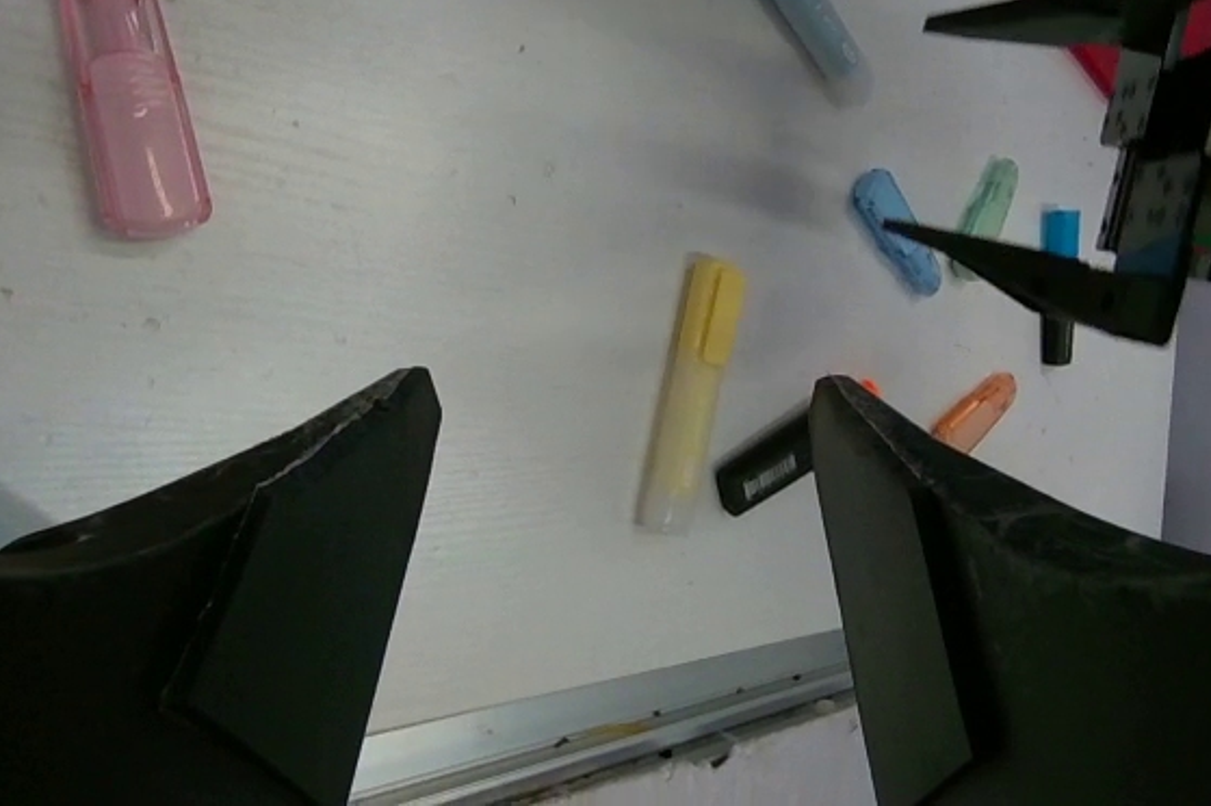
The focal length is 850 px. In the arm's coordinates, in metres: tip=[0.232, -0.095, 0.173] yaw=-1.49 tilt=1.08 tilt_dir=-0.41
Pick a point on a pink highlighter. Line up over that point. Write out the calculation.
Pink highlighter: at (144, 157)
Where the gripper would land: (307, 349)
Error right in the picture ≈ -0.049 m
Error up in the picture ≈ 0.054 m
Picture right, in the arm's axes = (cos(yaw), sin(yaw)) = (cos(-1.49), sin(-1.49)) = (0.081, -0.997)
Picture up, in the arm's axes = (-sin(yaw), cos(yaw)) = (0.997, 0.081)
Move = error right × picture right + error up × picture up = -0.049 × (0.081, -0.997) + 0.054 × (0.997, 0.081) = (0.050, 0.053) m
Goal = tip + move = (0.232, -0.095) + (0.050, 0.053) = (0.282, -0.042) m
Length of the move = √(0.050² + 0.053²) = 0.073 m
Lined up before the move (within 0.02 m)? 0.073 ≥ 0.02, so no
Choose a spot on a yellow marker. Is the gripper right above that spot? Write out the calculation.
Yellow marker: at (713, 302)
Where the gripper would land: (307, 349)
Error right in the picture ≈ 0.162 m
Error up in the picture ≈ 0.015 m
Picture right, in the arm's axes = (cos(yaw), sin(yaw)) = (cos(-1.49), sin(-1.49)) = (0.081, -0.997)
Picture up, in the arm's axes = (-sin(yaw), cos(yaw)) = (0.997, 0.081)
Move = error right × picture right + error up × picture up = 0.162 × (0.081, -0.997) + 0.015 × (0.997, 0.081) = (0.028, -0.160) m
Goal = tip + move = (0.232, -0.095) + (0.028, -0.160) = (0.260, -0.255) m
Length of the move = √(0.028² + (-0.160)²) = 0.162 m
Lined up (within 0.02 m)? 0.162 ≥ 0.02, so no
